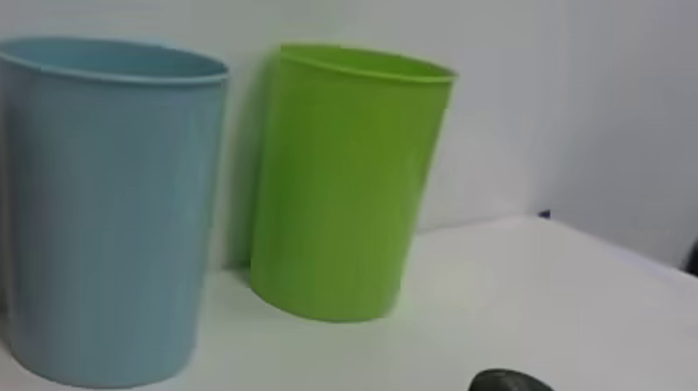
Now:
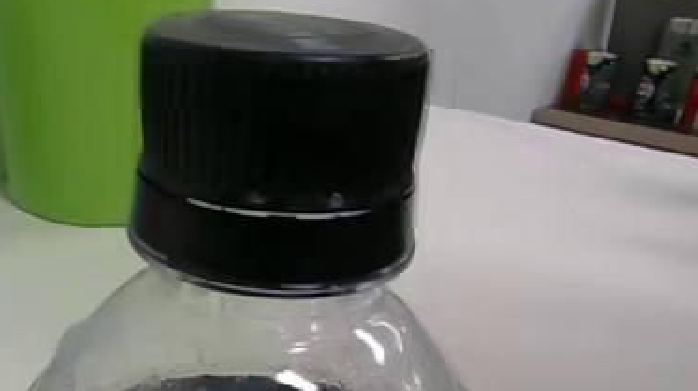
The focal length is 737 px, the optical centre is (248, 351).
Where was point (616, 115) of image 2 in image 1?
out of view
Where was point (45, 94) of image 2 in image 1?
[297, 223]
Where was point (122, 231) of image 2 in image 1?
[331, 326]
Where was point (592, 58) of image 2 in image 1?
out of view
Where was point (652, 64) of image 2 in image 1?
out of view
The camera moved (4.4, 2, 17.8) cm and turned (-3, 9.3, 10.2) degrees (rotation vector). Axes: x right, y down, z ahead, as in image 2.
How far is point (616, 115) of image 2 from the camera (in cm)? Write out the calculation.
Match in image 1: out of view, so can't triangulate
Depth by eye ≈ 141.1 cm
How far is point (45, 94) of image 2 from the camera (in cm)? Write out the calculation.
Match in image 1: (297, 223)
Lens distortion: small
Without the rotation = (297, 223) rotated by (3, -9.3, -10.2) degrees = (150, 186)
Parallax in x = 150 - 45 = 105 px
Pixels from centre = 150 - 248 = -98 px
Depth = (focal length * move right - pixels from centre * move ahead) / parallax = (737 * 4.4 - (-98) * 17.8) / 105 = (3242.8 - (-1744.4)) / 105 = 4987.2 / 105 = 47.5 cm
